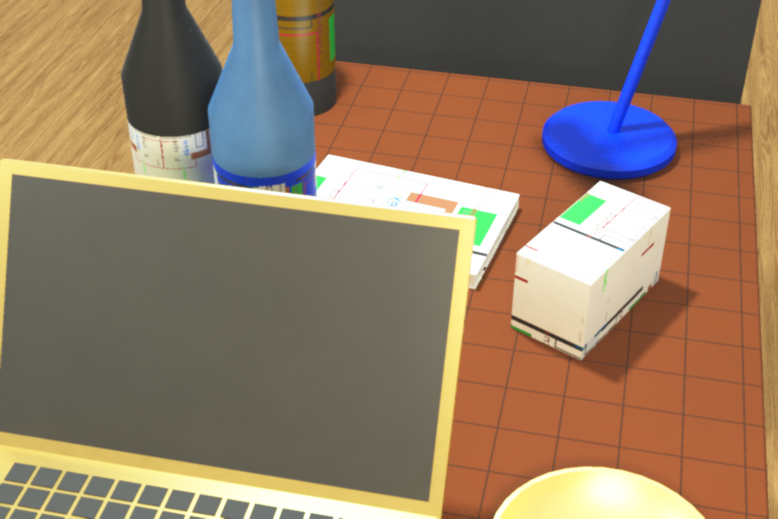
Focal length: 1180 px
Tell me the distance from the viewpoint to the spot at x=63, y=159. 267.2 centimetres.
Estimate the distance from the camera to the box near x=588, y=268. 88.4 centimetres.
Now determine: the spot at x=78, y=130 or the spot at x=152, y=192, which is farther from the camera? The spot at x=78, y=130.
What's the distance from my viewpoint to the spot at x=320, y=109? 121.5 centimetres.
